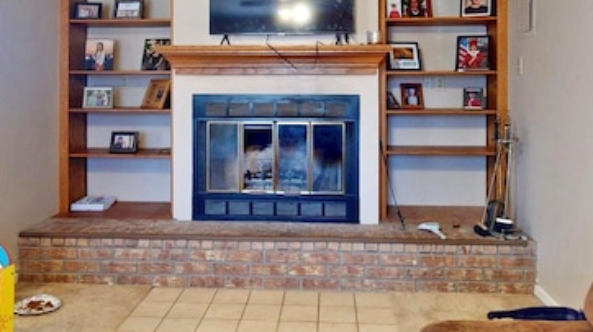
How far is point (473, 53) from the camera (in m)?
4.441
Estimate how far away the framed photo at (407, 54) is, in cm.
452.3
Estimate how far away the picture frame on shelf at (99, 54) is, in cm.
471.5
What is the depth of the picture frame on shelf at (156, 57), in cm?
462.5
